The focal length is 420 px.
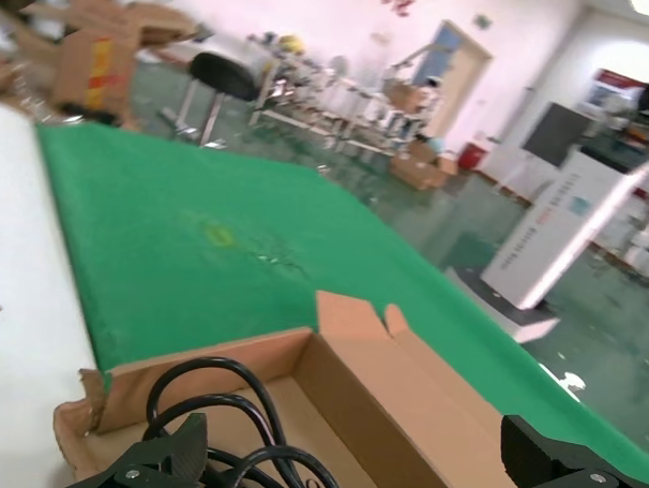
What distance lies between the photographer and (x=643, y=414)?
2478mm

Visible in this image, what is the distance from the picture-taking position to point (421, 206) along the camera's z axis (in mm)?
4381

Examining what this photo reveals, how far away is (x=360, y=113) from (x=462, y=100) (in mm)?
2037

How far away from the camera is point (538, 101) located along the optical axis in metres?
6.31

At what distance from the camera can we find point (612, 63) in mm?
5720

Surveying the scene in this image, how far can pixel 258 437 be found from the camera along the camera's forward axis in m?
0.31

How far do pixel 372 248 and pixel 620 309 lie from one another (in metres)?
4.43

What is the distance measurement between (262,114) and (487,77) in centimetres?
356.2

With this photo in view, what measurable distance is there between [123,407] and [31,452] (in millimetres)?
55

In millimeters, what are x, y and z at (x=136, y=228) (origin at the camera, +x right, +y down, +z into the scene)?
(-212, -17, 471)

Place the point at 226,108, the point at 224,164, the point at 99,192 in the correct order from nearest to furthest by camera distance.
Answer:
1. the point at 99,192
2. the point at 224,164
3. the point at 226,108

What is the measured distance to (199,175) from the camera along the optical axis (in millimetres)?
672

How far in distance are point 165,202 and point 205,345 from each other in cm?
25.3

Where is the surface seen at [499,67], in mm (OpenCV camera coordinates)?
(2547, -2572, 6110)

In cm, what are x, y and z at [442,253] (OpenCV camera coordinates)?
(97.0, 8.0, 345.0)

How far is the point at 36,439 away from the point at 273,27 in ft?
15.72

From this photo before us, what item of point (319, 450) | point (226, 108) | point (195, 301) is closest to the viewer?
point (319, 450)

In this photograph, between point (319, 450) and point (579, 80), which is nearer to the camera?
point (319, 450)

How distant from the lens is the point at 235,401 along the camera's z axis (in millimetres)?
241

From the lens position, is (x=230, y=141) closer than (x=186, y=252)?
No

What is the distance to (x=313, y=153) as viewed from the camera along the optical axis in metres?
4.35

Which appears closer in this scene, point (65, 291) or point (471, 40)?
point (65, 291)

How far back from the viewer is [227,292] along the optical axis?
1.471ft
